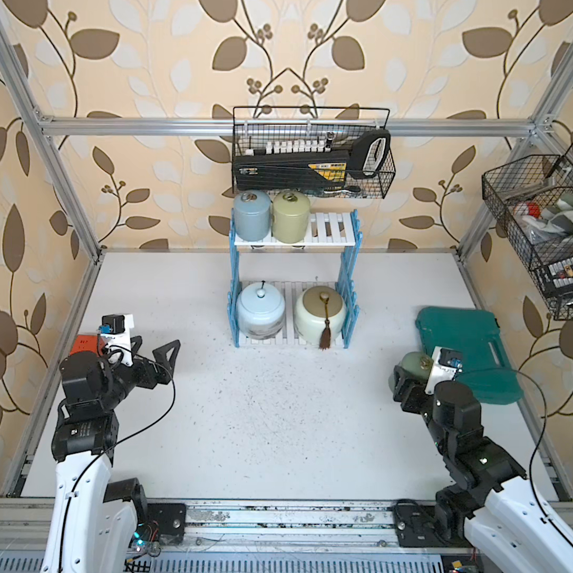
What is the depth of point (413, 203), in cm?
112.2
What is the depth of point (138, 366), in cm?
68.0
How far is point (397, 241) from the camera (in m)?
1.246
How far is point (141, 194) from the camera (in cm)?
110.3
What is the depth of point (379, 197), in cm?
91.4
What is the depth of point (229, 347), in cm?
101.6
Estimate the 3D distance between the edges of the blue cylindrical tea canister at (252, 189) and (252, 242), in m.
0.120
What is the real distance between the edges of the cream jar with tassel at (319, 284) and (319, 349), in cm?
16.2
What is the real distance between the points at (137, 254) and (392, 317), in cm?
80.9
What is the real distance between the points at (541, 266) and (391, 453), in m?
0.484
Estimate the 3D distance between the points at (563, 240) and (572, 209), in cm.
10.2
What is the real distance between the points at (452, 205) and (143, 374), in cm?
96.8
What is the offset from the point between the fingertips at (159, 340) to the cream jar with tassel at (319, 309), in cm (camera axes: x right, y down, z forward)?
34.9, -5.5, 15.2
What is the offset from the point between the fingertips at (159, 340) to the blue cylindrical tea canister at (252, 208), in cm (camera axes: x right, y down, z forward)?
18.8, -27.3, 2.8
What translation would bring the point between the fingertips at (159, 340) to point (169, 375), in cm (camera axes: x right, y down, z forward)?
3.7, 5.2, -7.7
